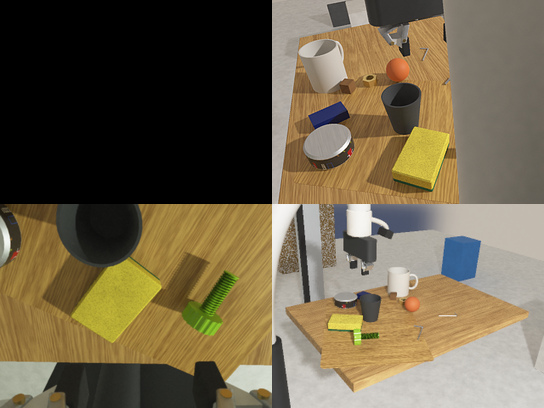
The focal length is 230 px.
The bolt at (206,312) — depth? About 11.2 inches.
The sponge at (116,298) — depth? About 11.1 inches.
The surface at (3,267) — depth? About 11.6 inches.
